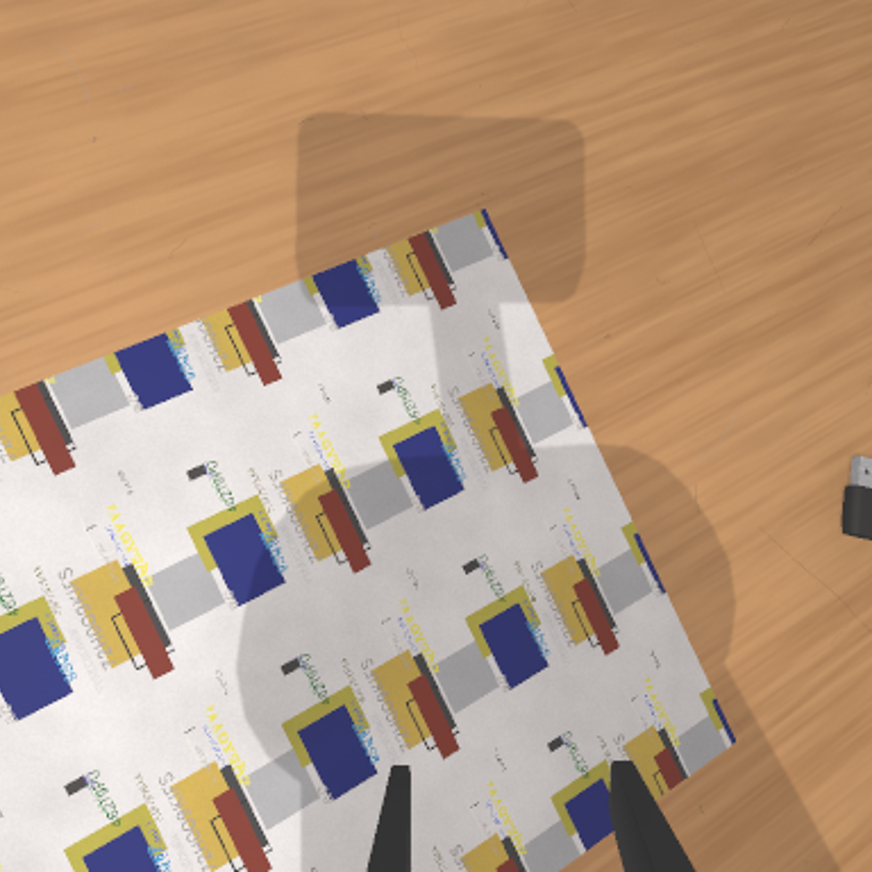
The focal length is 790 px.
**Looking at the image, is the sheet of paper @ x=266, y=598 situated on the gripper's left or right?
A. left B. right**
A

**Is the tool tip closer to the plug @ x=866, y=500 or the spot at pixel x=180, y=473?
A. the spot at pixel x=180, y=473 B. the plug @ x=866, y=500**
A

